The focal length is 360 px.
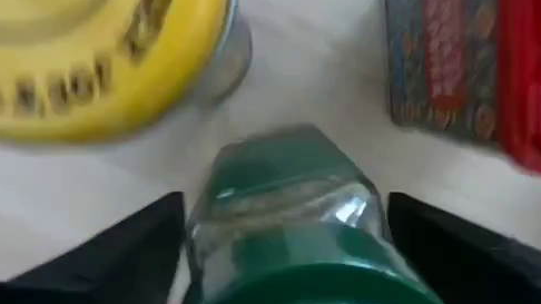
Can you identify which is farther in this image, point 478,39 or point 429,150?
point 429,150

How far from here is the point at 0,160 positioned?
0.515 ft

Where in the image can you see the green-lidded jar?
(288,244)

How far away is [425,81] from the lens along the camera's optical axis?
0.387ft

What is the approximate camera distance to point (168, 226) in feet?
0.29

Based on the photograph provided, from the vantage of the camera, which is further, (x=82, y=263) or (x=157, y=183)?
(x=157, y=183)

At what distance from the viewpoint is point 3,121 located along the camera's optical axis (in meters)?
0.04

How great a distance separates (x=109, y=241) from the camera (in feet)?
0.23

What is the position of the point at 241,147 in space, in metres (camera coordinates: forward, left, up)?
(0.152, 0.013, 0.002)

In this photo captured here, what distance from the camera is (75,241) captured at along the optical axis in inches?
6.50

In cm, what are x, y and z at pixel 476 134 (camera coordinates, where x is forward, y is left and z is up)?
(9.3, -5.2, 0.5)

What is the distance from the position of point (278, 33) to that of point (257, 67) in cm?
1.6

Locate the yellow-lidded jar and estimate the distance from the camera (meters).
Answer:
(58,33), 0.044 meters

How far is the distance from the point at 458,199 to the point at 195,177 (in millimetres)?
118

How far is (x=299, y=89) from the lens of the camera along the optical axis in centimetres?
15.3

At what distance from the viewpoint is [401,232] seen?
0.324ft

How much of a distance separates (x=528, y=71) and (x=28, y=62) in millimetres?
88

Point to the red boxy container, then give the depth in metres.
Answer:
(503, 55), 0.078 metres

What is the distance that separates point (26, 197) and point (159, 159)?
0.07 metres

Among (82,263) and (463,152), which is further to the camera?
(463,152)
